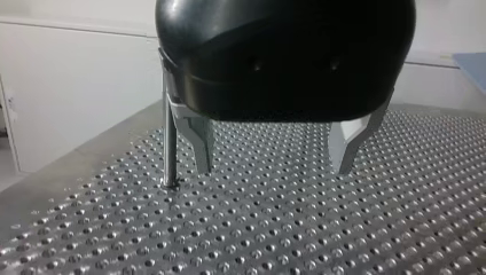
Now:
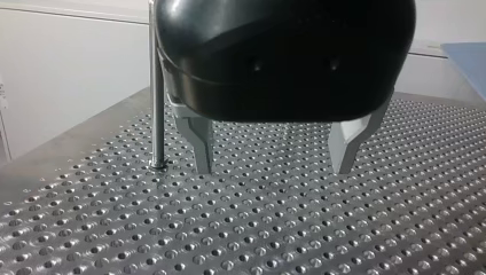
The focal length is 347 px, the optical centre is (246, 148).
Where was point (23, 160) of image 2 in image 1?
[32, 180]
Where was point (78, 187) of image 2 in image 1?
[88, 208]
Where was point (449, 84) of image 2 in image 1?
[462, 94]
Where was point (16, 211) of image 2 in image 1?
[24, 235]
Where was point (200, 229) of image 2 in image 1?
[215, 254]
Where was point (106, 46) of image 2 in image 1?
[115, 60]
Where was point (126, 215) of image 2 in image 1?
[138, 239]
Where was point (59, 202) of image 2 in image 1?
[68, 224]
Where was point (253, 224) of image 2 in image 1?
[271, 247]
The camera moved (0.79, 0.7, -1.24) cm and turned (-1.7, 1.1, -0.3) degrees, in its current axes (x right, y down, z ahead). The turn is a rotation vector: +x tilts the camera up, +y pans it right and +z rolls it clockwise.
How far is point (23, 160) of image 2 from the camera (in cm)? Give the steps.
In image 1: (32, 180)
Lens distortion: small
Without the rotation = (32, 180) rotated by (1.7, -1.1, 0.3) degrees = (23, 169)
Shift in y = 169 − 160 = 9 px, too small to triangulate
Estimated depth ≈ 33.9 cm
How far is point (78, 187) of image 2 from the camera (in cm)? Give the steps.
In image 1: (88, 208)
Lens distortion: small
Without the rotation = (88, 208) rotated by (1.7, -1.1, 0.3) degrees = (80, 197)
Shift in y = 197 − 187 = 10 px
Pixels from centre = 197 − 148 = 49 px
Depth = (focal length × move down − pixels from centre × move ahead) ÷ shift = (347 × 0.7 − 49 × (-1.24)) ÷ 10 = (242.9 − (-60.76)) ÷ 10 = 303.66 ÷ 10 = 30.4 cm
